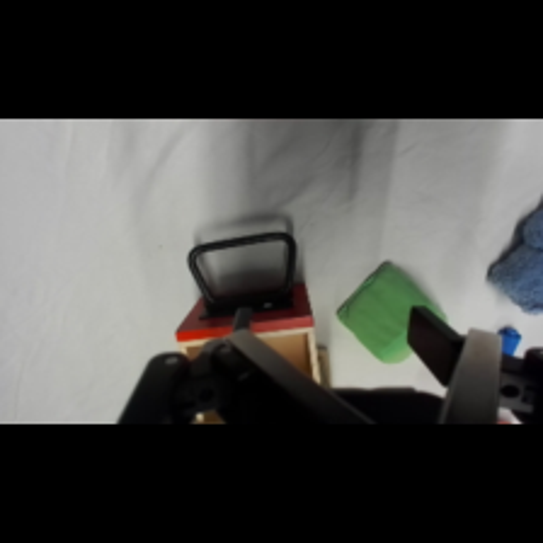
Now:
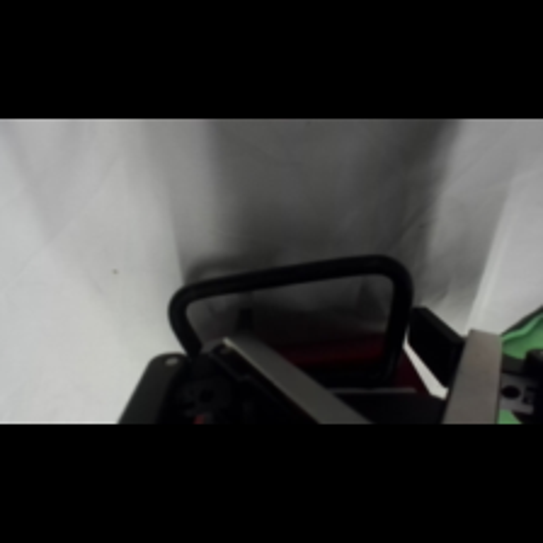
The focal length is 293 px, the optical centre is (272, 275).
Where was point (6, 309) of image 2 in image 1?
[98, 266]
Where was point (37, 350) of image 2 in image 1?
[110, 292]
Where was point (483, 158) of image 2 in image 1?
[332, 194]
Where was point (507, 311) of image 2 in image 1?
[360, 270]
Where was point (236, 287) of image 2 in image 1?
[221, 247]
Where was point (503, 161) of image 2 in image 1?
[340, 195]
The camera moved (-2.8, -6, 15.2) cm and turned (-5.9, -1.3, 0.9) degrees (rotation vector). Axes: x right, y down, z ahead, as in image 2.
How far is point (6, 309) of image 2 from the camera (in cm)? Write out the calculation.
Match in image 1: (98, 266)
Lens distortion: small
Without the rotation = (98, 266) rotated by (5.9, 1.3, -0.9) degrees = (105, 239)
Shift in x = 105 - 6 = 99 px
Pixels from centre = 105 - 272 = -167 px
Depth = (focal length * move right - pixels from centre * move ahead) / shift = (293 * (-2.8) - (-167) * 15.2) / 99 = (-820.4 - (-2538.4)) / 99 = 1718 / 99 = 17.4 cm
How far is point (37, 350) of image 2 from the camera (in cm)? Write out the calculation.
Match in image 1: (110, 292)
Lens distortion: small
Without the rotation = (110, 292) rotated by (5.9, 1.3, -0.9) degrees = (119, 264)
Shift in y = 264 - 350 = -86 px
Pixels from centre = 264 - 275 = -11 px
Depth = (focal length * move down - pixels from centre * move ahead) / shift = (293 * (-6) - (-11) * 15.2) / (-86) = (-1758 - (-167.2)) / (-86) = -1590.8 / (-86) = 18.5 cm
